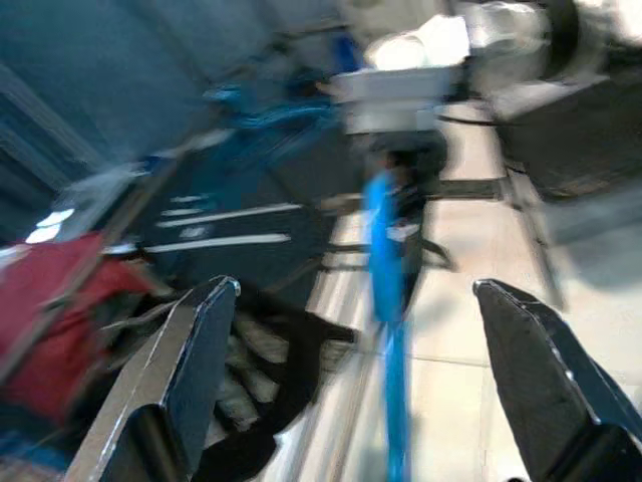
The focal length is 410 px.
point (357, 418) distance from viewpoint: 1022 mm
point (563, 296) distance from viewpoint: 990 mm
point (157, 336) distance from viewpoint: 80 mm
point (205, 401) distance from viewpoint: 84 mm
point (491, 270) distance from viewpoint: 1123 mm
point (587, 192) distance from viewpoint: 832 mm
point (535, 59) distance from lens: 291 mm
